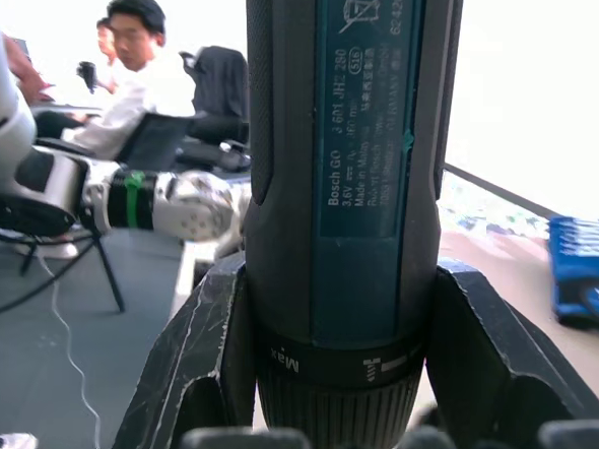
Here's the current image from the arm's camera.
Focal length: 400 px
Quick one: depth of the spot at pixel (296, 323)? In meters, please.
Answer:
0.072 m
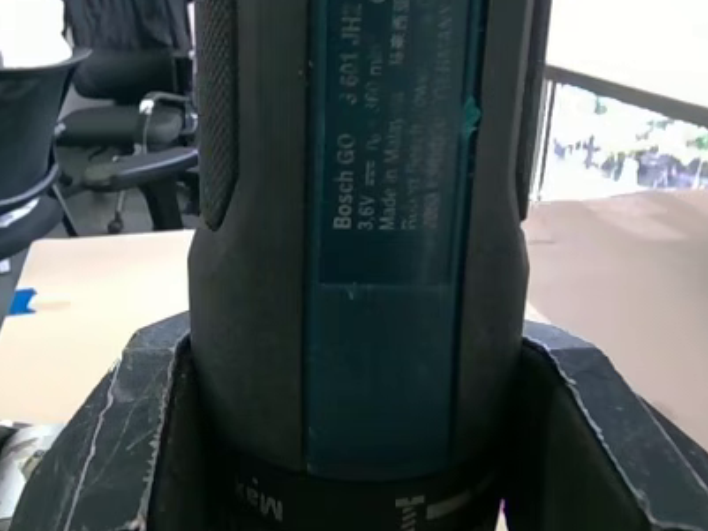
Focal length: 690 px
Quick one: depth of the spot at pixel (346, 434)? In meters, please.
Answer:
0.069 m
